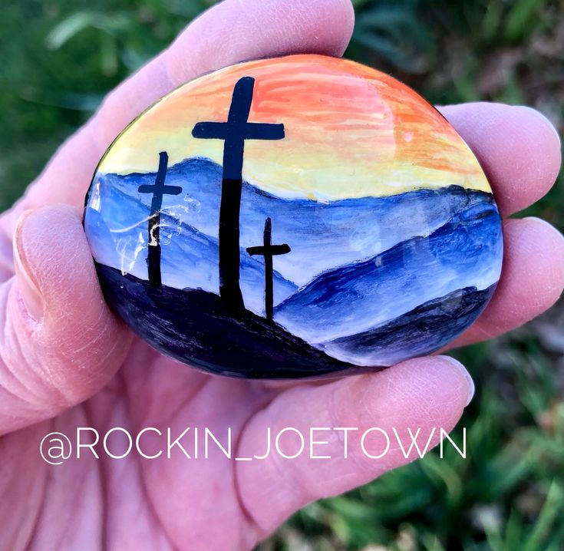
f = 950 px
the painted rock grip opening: 6.4 centimetres.
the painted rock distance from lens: 14.3 centimetres.
